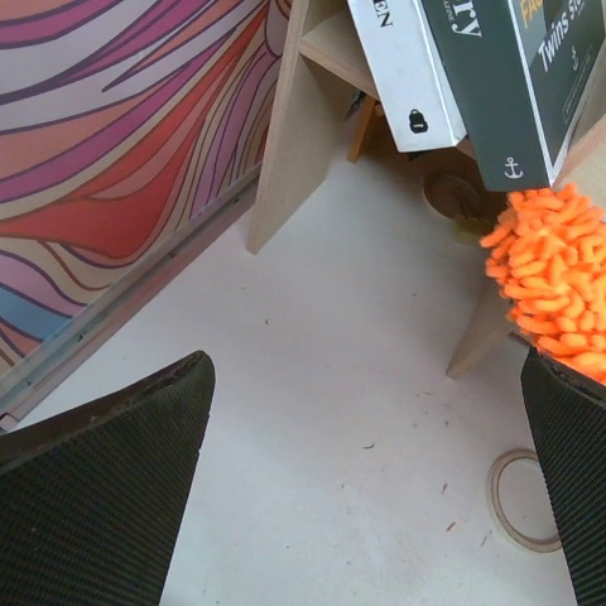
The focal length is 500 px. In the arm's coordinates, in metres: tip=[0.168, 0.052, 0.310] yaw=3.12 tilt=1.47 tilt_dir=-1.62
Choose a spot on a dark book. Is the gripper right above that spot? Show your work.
Dark book: pixel (524, 63)
Where the gripper would land: (248, 529)
Offset right in the picture ~ 0.069 m
Offset up in the picture ~ 0.156 m
Picture right, in the arm's axes = (cos(yaw), sin(yaw)) = (cos(3.12), sin(3.12)) = (-1.000, 0.022)
Picture up, in the arm's axes = (-sin(yaw), cos(yaw)) = (-0.022, -1.000)
Move = offset right * picture right + offset up * picture up = 0.069 * (-1.000, 0.022) + 0.156 * (-0.022, -1.000) = (-0.072, -0.154) m
Goal = tip + move = (0.168, 0.052) + (-0.072, -0.154) = (0.096, -0.102) m
Distance to move = sqrt((-0.072)**2 + (-0.154)**2) = 0.170 m
Lined up (within 0.02 m)? 0.170 >= 0.02, so no
